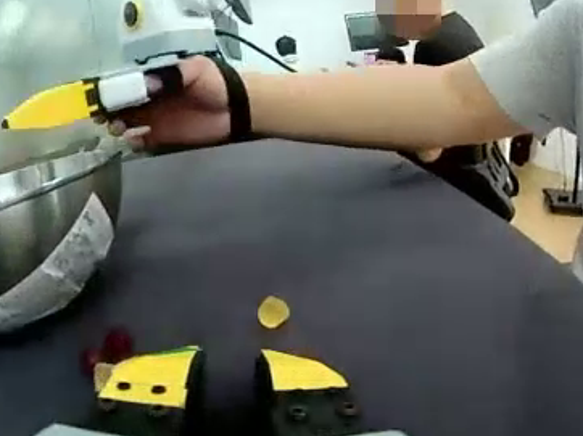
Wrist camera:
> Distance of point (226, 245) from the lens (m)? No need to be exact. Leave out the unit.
0.27
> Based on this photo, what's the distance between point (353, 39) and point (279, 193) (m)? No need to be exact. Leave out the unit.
2.99
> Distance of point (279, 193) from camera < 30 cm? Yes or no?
No.
